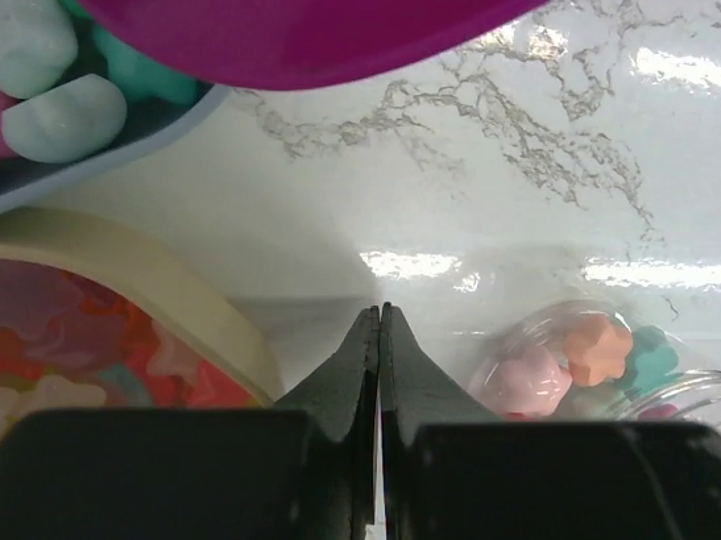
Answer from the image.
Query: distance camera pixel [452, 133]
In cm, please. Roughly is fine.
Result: 15cm
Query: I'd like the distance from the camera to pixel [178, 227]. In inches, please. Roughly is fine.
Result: 5in
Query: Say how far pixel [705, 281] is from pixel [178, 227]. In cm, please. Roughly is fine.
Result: 18cm
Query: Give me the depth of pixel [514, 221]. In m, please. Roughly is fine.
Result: 0.16m
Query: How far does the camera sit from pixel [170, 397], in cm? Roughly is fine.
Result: 13cm
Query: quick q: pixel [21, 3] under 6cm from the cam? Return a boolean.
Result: false
